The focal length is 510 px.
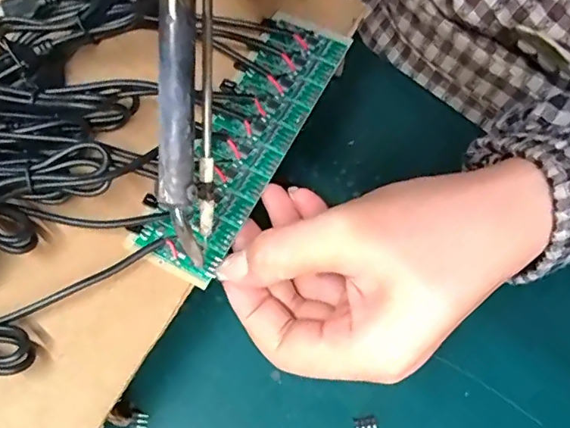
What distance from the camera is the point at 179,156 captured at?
0.184 m

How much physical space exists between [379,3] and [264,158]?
0.645 ft

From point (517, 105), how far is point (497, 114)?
0.012 m

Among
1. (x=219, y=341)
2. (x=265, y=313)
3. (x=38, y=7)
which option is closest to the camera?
(x=265, y=313)

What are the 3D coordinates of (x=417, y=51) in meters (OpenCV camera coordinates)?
(0.086, -0.105, 0.354)

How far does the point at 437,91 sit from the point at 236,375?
0.233 metres

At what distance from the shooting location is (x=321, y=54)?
25.9 cm

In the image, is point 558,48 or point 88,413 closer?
point 88,413

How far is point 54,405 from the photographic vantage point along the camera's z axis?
190 mm

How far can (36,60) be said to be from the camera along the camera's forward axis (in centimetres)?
23.5

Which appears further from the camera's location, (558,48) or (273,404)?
(558,48)

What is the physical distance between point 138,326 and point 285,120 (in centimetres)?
11.4

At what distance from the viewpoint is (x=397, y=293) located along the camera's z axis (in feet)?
0.587

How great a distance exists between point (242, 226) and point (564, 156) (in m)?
0.123

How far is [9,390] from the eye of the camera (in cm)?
19.2

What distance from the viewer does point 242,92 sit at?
24.8cm

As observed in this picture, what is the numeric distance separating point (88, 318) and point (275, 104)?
0.128m

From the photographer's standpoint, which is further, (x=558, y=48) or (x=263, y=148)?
(x=558, y=48)

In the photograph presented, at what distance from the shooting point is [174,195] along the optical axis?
184 mm

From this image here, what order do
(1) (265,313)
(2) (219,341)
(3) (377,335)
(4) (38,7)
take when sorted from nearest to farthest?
1. (3) (377,335)
2. (1) (265,313)
3. (2) (219,341)
4. (4) (38,7)

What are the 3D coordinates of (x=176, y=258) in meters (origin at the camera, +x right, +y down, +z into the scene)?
(-0.046, 0.019, 0.214)

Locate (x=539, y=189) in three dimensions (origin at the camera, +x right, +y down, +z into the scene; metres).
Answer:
(0.088, -0.008, 0.184)

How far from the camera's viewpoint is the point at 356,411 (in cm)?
22.2
